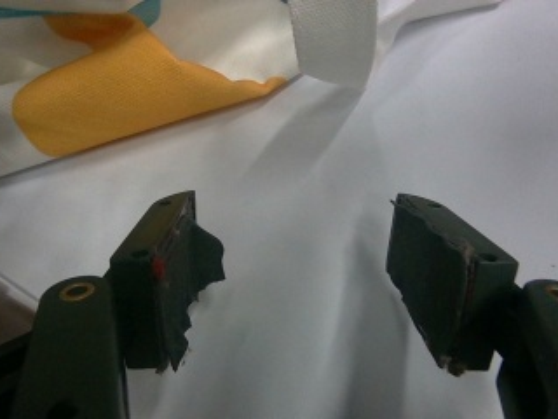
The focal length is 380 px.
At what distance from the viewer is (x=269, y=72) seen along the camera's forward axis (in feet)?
0.519

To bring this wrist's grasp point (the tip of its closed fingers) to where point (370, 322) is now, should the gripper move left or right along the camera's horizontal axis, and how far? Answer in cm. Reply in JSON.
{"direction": "right", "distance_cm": 2.3}

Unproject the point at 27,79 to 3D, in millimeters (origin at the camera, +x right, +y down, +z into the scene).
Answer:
(-87, -45, 126)

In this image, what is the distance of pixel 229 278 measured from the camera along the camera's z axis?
0.118m

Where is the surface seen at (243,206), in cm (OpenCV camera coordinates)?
(-1.3, -0.1, 13.3)

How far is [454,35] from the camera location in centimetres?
18.6

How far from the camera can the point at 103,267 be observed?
11.9cm

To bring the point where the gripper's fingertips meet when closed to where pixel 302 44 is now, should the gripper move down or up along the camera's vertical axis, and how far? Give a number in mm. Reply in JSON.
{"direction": "up", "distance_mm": 58}

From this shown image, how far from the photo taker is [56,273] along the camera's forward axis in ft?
0.389

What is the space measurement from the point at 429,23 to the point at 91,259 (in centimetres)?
18.9

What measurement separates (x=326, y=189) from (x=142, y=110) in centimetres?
7.2

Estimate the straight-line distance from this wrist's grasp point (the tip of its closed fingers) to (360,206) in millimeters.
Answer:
32

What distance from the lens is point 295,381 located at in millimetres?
102

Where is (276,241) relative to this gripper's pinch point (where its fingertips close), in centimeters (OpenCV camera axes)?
(-0.5, 0.3, 1.2)

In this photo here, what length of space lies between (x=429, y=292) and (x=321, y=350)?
0.128ft

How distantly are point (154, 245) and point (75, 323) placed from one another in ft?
0.061

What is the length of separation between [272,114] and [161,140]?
1.84 inches

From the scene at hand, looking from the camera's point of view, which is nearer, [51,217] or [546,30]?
[51,217]

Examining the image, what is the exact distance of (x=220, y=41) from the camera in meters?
0.163

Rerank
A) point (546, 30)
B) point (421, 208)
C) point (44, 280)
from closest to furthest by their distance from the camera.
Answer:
point (421, 208) → point (44, 280) → point (546, 30)

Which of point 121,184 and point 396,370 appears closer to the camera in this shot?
point 396,370

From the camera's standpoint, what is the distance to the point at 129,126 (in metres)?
0.137

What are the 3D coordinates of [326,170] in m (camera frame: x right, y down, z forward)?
(0.018, -0.015, 0.142)

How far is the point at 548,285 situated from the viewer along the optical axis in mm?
69

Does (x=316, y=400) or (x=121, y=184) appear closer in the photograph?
(x=316, y=400)

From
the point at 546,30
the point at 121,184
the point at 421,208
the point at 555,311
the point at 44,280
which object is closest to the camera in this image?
the point at 555,311
